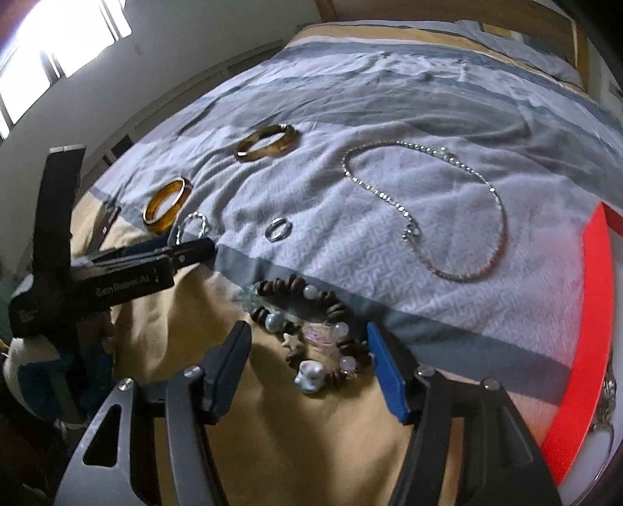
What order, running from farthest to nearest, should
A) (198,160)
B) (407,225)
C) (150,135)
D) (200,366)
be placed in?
(150,135) > (198,160) > (407,225) > (200,366)

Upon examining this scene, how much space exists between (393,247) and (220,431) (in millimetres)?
138

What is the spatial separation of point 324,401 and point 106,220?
0.448 m

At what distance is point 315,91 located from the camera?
327 millimetres

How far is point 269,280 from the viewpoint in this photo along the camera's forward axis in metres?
0.143

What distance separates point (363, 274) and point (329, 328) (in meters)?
0.034

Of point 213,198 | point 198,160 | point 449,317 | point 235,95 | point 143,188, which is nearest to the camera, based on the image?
point 449,317

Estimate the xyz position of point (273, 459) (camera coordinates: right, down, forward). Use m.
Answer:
(-0.016, 0.091, 0.081)

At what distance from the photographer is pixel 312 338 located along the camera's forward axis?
116 millimetres

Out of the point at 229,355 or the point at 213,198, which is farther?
the point at 213,198

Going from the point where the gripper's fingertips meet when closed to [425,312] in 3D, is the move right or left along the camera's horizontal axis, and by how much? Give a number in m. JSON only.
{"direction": "right", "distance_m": 0.057}

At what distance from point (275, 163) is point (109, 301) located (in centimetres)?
17.9

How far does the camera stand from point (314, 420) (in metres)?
0.091

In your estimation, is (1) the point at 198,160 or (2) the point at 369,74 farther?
(2) the point at 369,74

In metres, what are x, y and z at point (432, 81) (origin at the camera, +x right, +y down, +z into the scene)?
(0.207, -0.300, 0.273)

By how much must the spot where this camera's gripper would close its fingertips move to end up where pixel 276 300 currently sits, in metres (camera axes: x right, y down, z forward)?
(-0.019, -0.015, 0.004)

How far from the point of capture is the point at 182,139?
1.230 feet

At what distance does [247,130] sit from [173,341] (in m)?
0.286

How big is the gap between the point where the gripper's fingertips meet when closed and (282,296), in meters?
0.023

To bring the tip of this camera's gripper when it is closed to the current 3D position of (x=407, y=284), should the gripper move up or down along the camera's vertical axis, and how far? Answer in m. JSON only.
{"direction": "up", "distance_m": 0.025}

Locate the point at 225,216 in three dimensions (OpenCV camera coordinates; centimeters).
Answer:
(-7.1, -3.9, 19.3)

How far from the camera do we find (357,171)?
0.175m

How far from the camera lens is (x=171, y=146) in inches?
14.50

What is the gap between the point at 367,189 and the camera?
16.1 centimetres

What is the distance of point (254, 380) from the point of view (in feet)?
0.363

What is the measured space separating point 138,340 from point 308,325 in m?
0.128

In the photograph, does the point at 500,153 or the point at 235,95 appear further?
the point at 235,95
